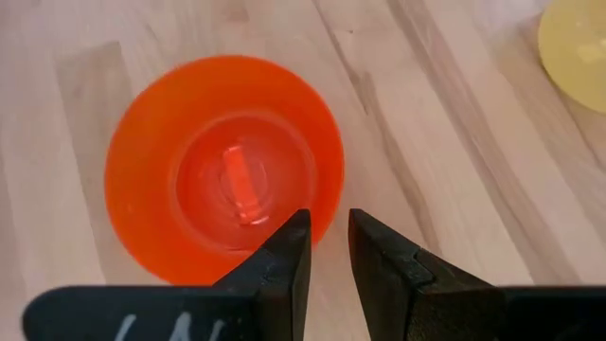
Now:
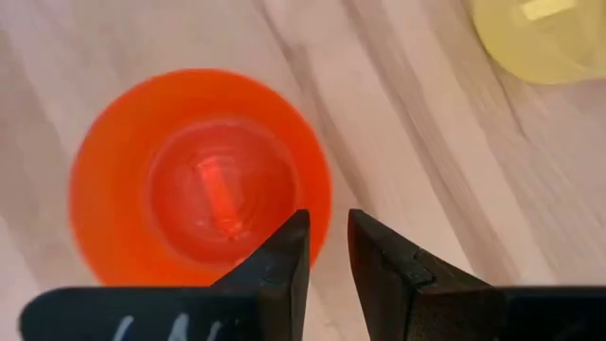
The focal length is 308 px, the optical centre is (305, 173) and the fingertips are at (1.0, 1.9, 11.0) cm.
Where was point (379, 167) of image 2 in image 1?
[440, 187]
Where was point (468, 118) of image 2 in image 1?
[536, 146]
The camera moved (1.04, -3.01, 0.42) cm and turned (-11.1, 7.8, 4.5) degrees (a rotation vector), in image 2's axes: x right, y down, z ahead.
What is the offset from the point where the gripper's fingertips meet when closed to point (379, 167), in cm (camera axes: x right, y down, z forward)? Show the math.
In image 1: (440, 187)
Lens distortion: small
With the camera's turn undone = (440, 187) rotated by (11.1, -7.8, -4.5) degrees = (392, 119)
Parallax in y = 119 - 167 = -48 px
Pixels from centre = 119 - 173 = -54 px
Depth = (focal length * move down - pixels from centre * move ahead) / parallax = (308 * (-3.01) - (-54) * 0.42) / (-48) = (-927.08 - (-22.68)) / (-48) = -904.4 / (-48) = 18.8 cm
Right of the camera = (x - centre x) * depth / focal length = (379 - 305) * 18.8 / 308 = 4.5 cm
Down from the camera = (y - centre y) * depth / focal length = (167 - 173) * 18.8 / 308 = -0.4 cm
Offset = (right, down, depth) - fingertips = (4.5, -0.4, 18.8) - (1.0, 1.9, 11.0) = (3.5, -2.3, 7.8) cm
If I closed now, would that point be between the fingertips? no
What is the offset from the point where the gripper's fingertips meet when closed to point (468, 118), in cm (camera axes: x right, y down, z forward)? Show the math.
In image 1: (536, 146)
Lens distortion: small
With the camera's turn undone = (536, 146) rotated by (11.1, -7.8, -4.5) degrees = (479, 73)
Parallax in y = 73 - 118 = -45 px
Pixels from centre = 73 - 173 = -100 px
Depth = (focal length * move down - pixels from centre * move ahead) / parallax = (308 * (-3.01) - (-100) * 0.42) / (-45) = (-927.08 - (-42)) / (-45) = -885.08 / (-45) = 19.7 cm
Right of the camera = (x - centre x) * depth / focal length = (468 - 305) * 19.7 / 308 = 10.4 cm
Down from the camera = (y - centre y) * depth / focal length = (118 - 173) * 19.7 / 308 = -3.5 cm
Offset = (right, down, depth) - fingertips = (10.4, -3.5, 19.7) - (1.0, 1.9, 11.0) = (9.4, -5.4, 8.7) cm
If I closed now, would that point be between the fingertips? no
